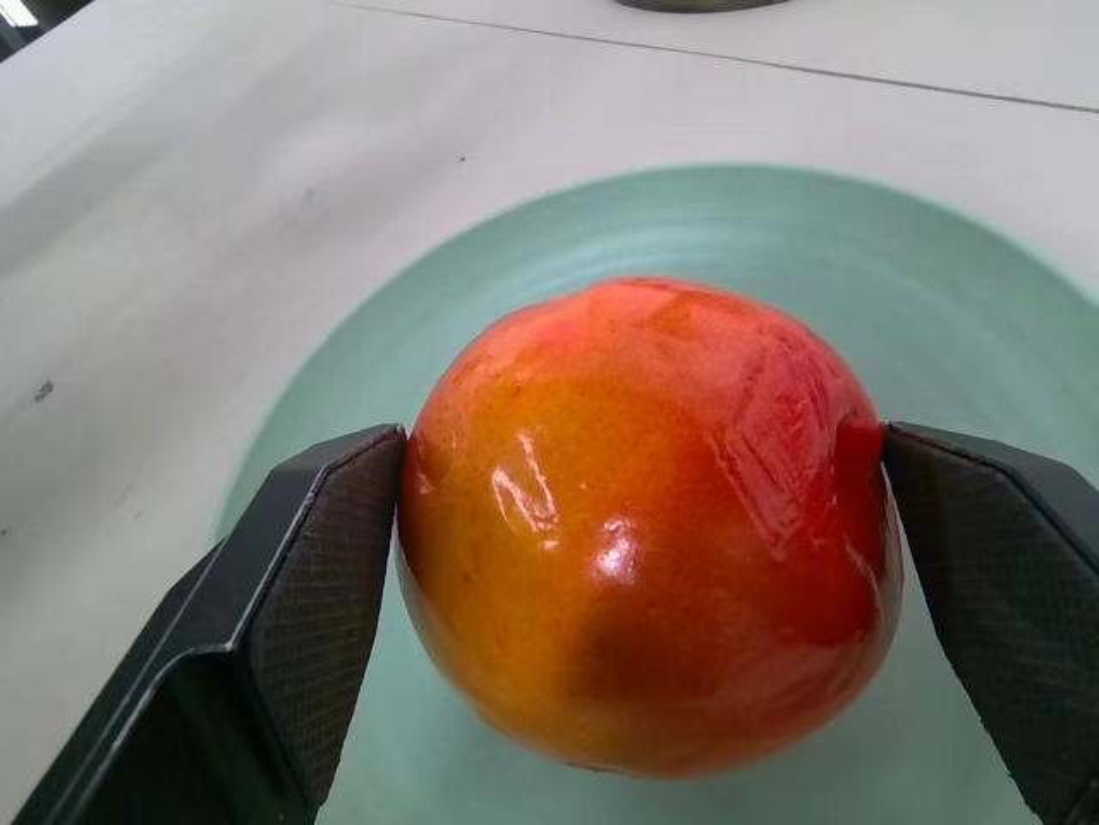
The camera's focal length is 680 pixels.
Can I get the width of the fruit @ (648, 523)?
(A) 12.7cm (B) 6.4cm (C) 49.9cm (D) 25.2cm
(B) 6.4cm
